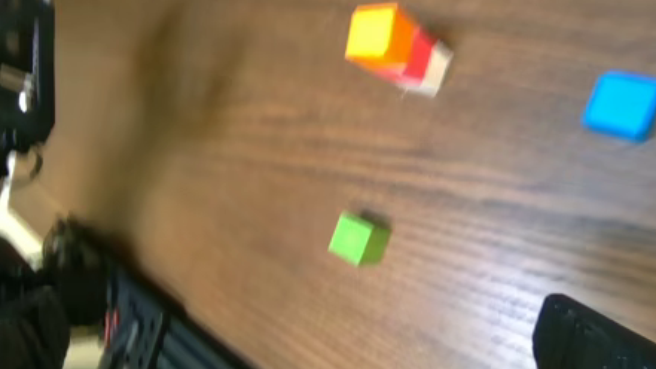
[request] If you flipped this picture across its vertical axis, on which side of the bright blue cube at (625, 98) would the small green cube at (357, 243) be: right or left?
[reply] Right
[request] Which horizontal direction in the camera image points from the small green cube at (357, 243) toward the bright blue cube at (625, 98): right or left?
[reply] Right
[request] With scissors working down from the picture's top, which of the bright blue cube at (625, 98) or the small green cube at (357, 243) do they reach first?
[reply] The bright blue cube
